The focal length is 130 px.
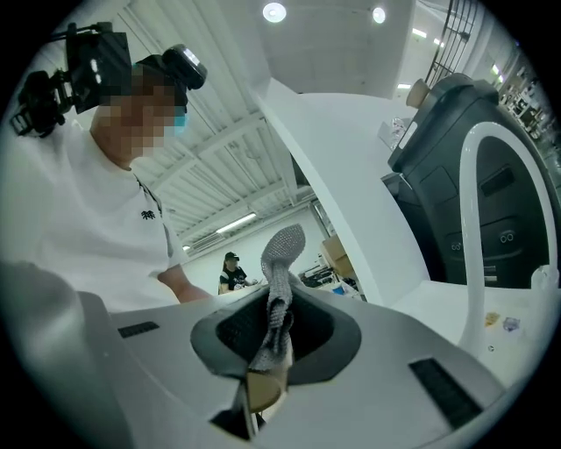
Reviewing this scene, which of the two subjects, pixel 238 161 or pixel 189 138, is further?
pixel 238 161

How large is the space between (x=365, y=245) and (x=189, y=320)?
1.726ft

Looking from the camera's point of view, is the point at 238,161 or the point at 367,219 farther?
the point at 238,161

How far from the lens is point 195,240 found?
364.1cm

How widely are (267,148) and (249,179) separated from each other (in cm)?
76.3

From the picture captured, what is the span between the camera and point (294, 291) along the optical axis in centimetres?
8.8

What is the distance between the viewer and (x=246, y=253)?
3.655 metres

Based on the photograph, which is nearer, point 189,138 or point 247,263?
point 189,138

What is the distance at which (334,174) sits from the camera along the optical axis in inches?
20.76

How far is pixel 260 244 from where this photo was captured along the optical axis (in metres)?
3.636

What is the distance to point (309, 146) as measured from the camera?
591 millimetres

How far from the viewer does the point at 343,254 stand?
57.68 inches

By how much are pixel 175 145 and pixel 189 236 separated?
263.8 centimetres

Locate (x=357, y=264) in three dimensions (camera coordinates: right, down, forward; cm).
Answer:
(34.5, 19.0, 53.0)

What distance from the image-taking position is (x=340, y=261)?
4.778 feet

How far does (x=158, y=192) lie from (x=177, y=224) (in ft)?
4.829

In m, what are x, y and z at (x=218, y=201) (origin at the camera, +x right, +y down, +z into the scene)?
(-1.379, -0.466, 2.811)

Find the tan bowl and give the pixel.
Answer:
(263, 392)
